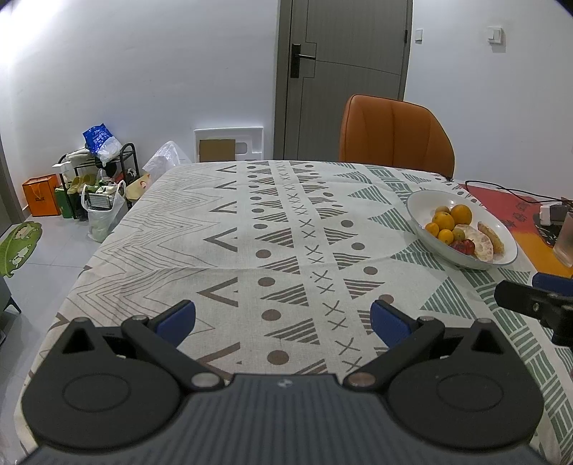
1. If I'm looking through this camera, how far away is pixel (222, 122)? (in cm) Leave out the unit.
161.5
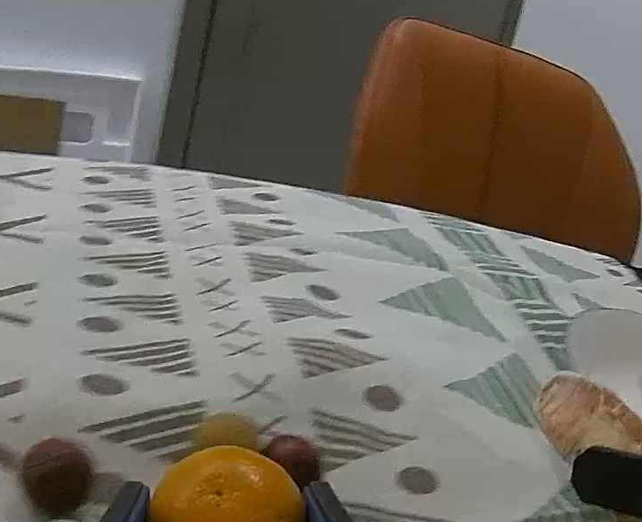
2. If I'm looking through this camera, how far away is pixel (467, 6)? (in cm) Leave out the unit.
170.1
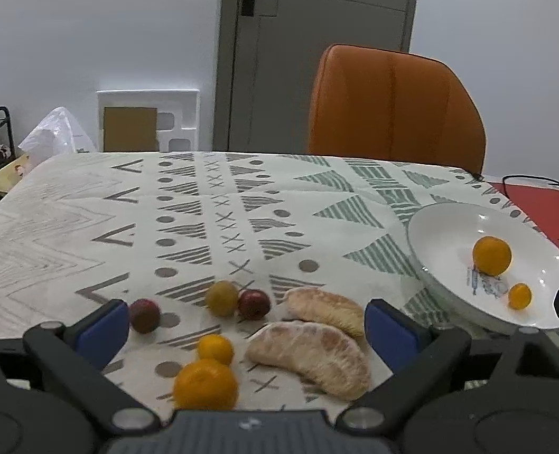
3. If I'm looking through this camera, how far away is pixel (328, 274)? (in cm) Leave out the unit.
35.4
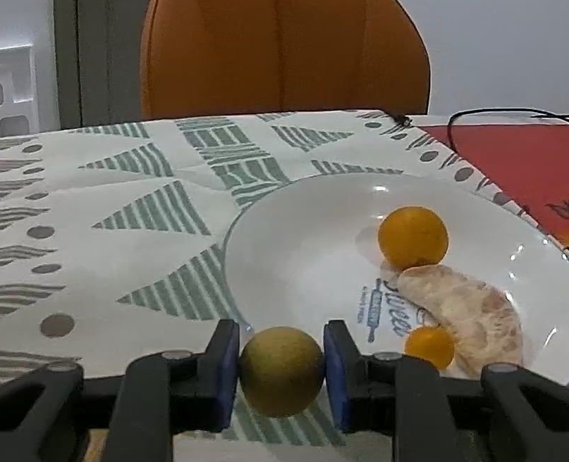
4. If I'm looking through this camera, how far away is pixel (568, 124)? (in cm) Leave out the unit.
65.5
